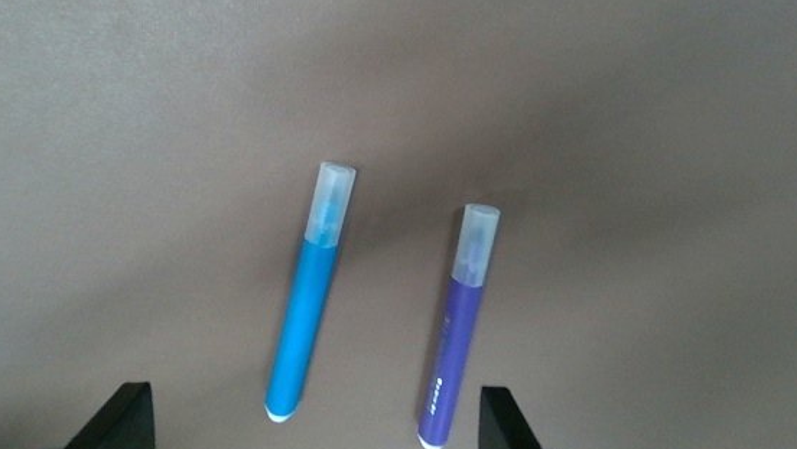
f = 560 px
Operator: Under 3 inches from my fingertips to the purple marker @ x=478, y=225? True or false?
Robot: false
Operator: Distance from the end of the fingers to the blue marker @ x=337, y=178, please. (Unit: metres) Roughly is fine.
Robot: ~0.10 metres
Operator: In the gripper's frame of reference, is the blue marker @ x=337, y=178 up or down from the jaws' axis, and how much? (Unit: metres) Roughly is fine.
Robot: 0.06 metres up
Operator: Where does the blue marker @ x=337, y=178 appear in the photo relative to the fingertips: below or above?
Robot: above
